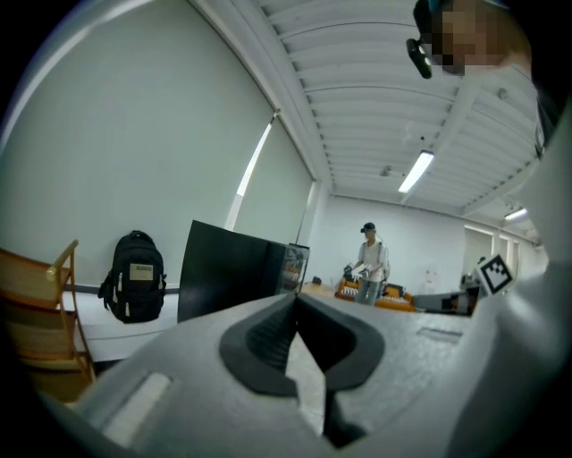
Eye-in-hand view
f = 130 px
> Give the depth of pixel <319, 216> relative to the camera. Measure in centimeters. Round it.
Around 317 cm.
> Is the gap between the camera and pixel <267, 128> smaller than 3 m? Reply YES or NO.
YES.
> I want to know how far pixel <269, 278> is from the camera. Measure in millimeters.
Around 319 mm.
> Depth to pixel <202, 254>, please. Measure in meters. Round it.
Around 0.40 m.
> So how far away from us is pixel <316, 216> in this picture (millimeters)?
Around 2952 mm.
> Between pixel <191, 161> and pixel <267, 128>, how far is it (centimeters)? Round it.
Around 103 cm.
